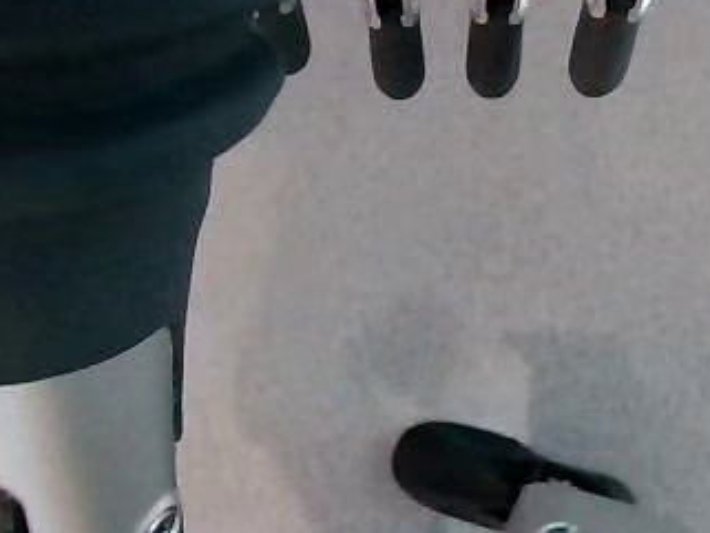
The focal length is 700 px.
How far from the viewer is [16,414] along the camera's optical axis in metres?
0.10

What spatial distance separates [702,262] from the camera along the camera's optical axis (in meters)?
0.57

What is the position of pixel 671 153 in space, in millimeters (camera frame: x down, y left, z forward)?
(-100, -282, 594)

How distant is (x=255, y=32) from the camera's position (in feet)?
0.26

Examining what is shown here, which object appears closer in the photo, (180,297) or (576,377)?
(180,297)

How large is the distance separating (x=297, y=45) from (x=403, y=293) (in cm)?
46.3

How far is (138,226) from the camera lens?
8.1 centimetres

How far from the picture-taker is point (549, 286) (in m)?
0.59

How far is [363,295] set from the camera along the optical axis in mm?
627

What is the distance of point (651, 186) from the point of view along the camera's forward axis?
59.1 centimetres

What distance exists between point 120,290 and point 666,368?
55.2 cm

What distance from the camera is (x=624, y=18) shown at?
157 mm

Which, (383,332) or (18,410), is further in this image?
(383,332)

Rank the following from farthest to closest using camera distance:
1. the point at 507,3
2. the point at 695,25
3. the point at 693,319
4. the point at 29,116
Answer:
1. the point at 695,25
2. the point at 693,319
3. the point at 507,3
4. the point at 29,116

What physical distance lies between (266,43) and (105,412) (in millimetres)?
57

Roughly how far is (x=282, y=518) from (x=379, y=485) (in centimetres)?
8.3

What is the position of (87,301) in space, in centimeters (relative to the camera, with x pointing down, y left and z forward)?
(0.4, 3.1, 8.7)

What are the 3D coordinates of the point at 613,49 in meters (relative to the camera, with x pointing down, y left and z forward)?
(-0.055, -0.065, 0.168)

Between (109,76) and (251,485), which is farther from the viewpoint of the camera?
(251,485)

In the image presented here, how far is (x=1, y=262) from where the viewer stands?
79 mm

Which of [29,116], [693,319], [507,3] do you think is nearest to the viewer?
[29,116]

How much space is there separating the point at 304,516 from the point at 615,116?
441mm

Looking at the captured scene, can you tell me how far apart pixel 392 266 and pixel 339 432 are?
150 millimetres
